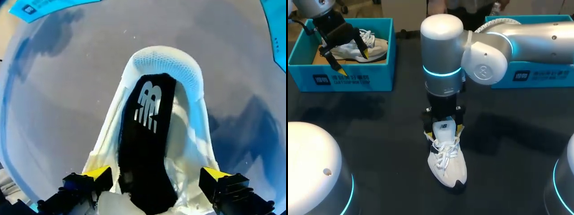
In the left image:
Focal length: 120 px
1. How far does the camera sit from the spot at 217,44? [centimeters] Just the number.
16.4
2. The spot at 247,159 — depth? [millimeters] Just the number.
157
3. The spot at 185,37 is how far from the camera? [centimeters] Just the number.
17.0
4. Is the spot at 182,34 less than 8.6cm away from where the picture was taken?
No
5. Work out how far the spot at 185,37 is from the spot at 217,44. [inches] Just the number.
2.2
